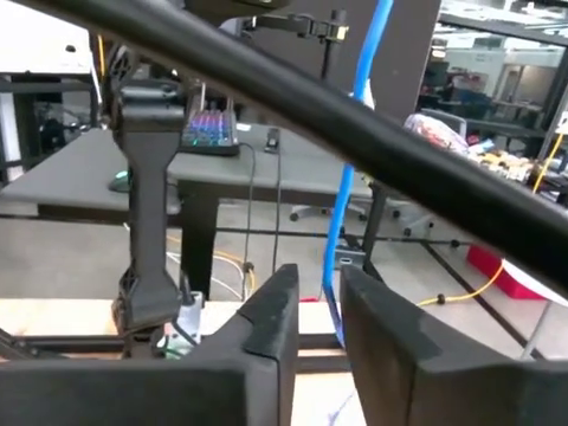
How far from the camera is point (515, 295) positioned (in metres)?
2.42

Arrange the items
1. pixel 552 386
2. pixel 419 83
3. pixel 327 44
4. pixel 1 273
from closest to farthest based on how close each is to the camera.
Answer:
pixel 552 386
pixel 327 44
pixel 1 273
pixel 419 83

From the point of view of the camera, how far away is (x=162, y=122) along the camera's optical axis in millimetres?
435

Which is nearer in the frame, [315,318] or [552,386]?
[552,386]

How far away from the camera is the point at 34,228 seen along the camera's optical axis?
7.696 feet

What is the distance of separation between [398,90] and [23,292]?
2884mm

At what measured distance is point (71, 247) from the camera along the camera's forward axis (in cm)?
221.9

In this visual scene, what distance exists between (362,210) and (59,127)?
2.50m

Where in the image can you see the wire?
(343, 202)

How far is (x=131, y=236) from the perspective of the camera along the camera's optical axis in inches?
19.31

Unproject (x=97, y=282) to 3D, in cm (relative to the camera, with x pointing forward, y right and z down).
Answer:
(195.8, -95.8, 35.6)

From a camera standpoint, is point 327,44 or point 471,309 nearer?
point 327,44

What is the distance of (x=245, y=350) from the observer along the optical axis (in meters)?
0.06

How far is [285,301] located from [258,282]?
85.26 inches

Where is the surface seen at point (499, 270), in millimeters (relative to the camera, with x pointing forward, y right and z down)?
(2551, 1454, 386)

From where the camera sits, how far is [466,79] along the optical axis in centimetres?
356.2

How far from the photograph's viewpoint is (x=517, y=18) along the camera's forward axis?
330.3 cm

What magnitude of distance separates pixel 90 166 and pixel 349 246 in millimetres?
1990
